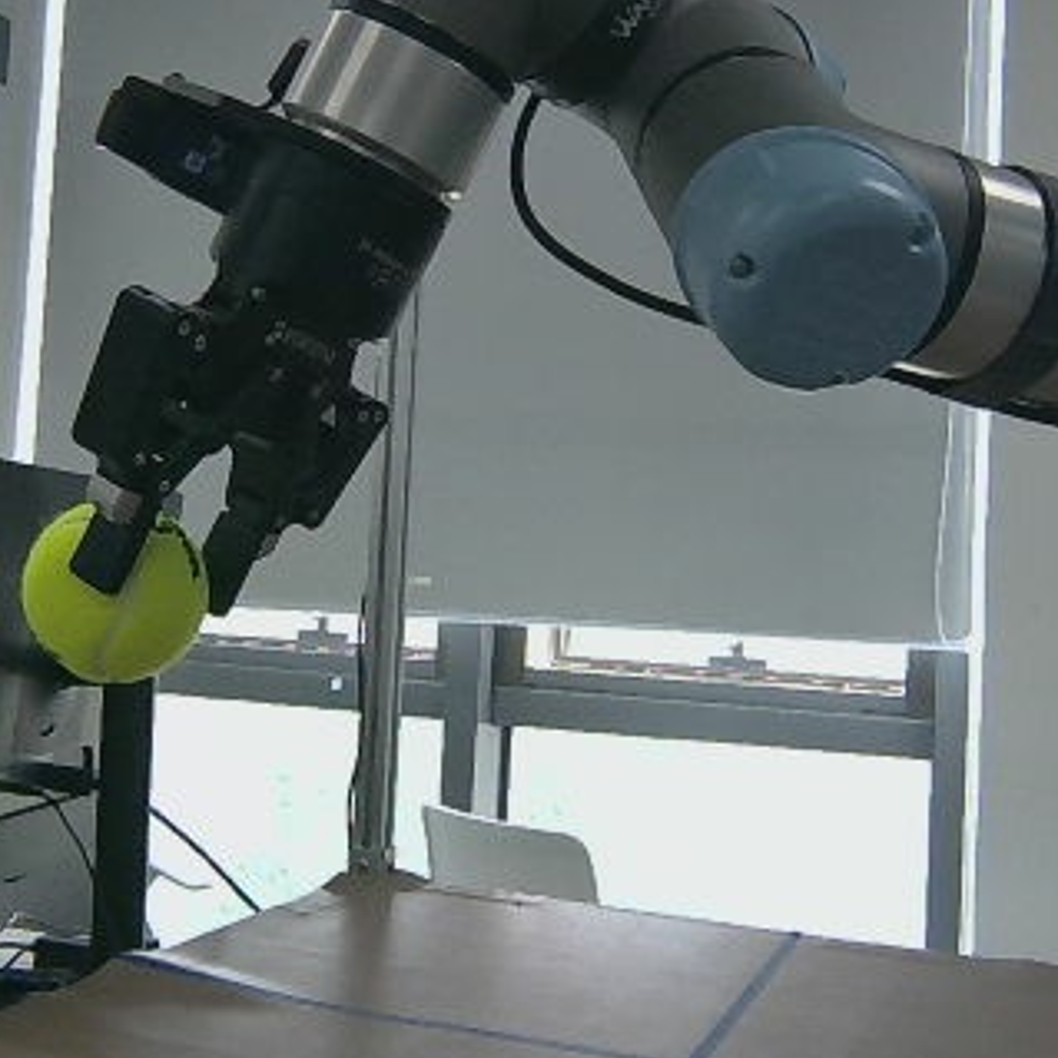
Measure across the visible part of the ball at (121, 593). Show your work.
Actual size: about 6.6 cm
Edge pixels: (21, 593), (207, 593)
Size in pixels = 207 - 21 = 186 px
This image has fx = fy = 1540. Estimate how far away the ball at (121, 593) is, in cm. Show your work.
Depth = focal length * actual size / size in pixels = 1540 * 6.6 / 186 = 54.6 cm
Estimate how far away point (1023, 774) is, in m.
2.298
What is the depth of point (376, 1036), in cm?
92.1
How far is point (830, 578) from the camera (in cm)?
247.5
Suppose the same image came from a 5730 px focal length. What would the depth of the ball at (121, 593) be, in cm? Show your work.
Depth = focal length * actual size / size in pixels = 5730 * 6.6 / 186 = 203.3 cm
